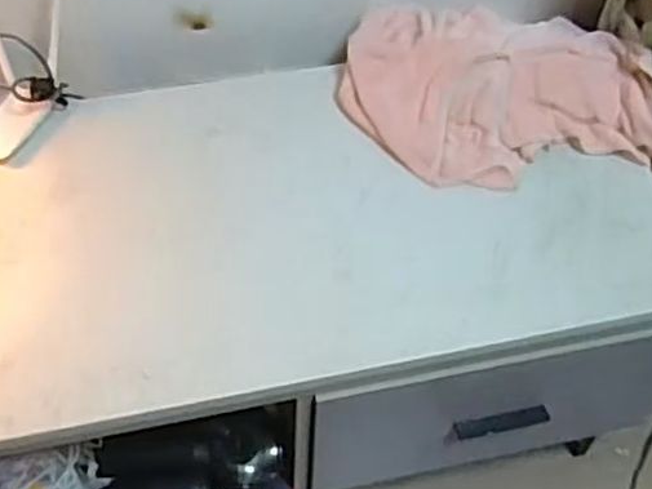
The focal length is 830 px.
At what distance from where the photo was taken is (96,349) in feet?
2.863

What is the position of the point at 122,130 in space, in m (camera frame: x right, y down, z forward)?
(-0.270, -0.148, 1.097)

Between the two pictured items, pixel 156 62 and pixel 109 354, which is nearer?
pixel 109 354

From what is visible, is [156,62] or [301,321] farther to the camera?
[156,62]

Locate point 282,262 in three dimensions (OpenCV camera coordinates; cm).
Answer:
(-5.3, 2.3, 98.5)

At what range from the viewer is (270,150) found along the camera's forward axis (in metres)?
1.091

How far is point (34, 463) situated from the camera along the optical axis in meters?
1.006

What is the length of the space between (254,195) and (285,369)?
0.819 feet

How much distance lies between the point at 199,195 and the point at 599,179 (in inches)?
19.88

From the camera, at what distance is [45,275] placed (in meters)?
0.930

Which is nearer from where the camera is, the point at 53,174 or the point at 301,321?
the point at 301,321

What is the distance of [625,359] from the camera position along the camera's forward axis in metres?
1.267

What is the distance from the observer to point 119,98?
1158 millimetres

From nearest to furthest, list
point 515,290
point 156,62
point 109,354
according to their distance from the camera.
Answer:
point 109,354
point 515,290
point 156,62

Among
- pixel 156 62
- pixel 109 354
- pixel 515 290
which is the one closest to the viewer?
pixel 109 354

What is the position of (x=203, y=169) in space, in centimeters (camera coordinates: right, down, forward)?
(-15.8, -9.4, 106.2)

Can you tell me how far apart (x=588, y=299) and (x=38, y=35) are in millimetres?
763

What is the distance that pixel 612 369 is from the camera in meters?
1.275

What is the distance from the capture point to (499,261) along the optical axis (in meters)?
0.998

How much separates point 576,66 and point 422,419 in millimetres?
495

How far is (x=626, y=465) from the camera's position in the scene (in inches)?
51.14

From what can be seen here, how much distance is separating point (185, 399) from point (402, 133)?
459mm

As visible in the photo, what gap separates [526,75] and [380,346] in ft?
1.450
